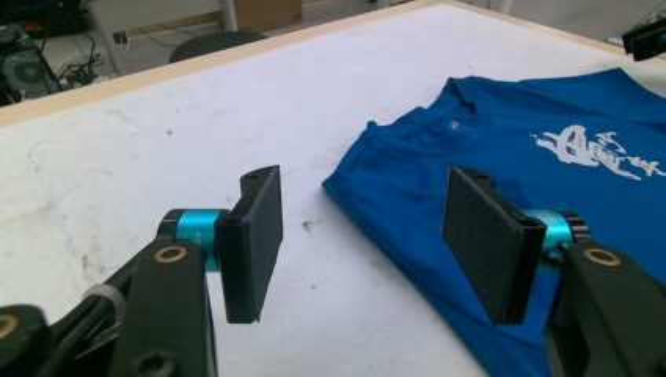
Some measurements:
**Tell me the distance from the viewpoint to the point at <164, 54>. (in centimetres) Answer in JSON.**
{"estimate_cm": 182.8}

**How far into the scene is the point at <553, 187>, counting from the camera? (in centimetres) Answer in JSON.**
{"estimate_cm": 24.8}

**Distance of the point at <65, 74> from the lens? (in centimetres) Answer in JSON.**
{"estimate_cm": 153.1}

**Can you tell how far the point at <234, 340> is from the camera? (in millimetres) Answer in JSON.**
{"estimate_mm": 165}

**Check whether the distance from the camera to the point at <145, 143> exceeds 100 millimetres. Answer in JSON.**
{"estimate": true}

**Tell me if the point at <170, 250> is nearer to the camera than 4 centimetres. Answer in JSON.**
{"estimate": false}

